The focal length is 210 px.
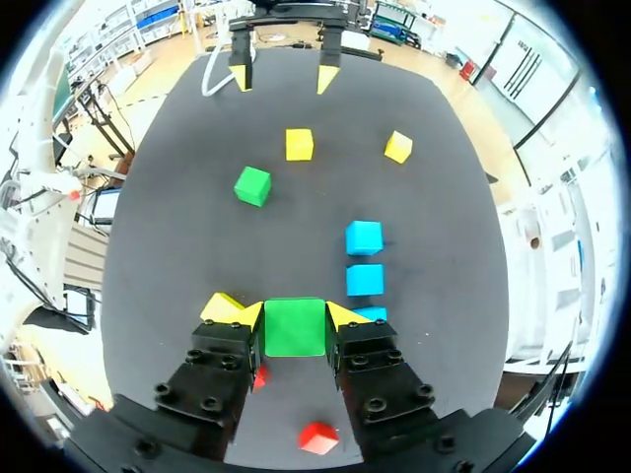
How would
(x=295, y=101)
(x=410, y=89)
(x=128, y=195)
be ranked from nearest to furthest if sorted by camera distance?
(x=128, y=195)
(x=295, y=101)
(x=410, y=89)

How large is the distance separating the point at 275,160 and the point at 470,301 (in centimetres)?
34.9

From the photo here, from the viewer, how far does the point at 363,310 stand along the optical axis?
0.18 m

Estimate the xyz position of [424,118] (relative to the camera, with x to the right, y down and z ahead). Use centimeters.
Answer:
(25.0, -22.6, 32.8)

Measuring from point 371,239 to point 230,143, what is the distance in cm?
22.5

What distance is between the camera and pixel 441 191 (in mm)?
272

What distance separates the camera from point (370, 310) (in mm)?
182

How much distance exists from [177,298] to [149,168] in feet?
0.65

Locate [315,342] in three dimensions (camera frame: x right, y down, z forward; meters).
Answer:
(0.006, 0.056, 0.093)

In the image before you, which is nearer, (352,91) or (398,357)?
(398,357)

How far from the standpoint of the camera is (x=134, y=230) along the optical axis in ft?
0.70

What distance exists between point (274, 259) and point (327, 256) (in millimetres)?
58

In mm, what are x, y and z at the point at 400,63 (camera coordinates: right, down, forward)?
(1288, -2167, 1836)

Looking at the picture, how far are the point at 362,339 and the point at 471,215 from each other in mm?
339

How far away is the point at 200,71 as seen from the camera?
0.33 metres

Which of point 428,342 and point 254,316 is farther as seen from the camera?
point 428,342

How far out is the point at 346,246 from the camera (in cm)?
23.1

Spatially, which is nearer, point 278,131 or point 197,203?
point 197,203

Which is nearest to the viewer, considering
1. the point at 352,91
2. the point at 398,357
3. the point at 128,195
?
the point at 398,357

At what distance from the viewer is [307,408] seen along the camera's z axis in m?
0.17

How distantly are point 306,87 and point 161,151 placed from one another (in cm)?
27.4

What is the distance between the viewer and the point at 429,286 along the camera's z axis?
224 mm

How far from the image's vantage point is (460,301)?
0.22 m
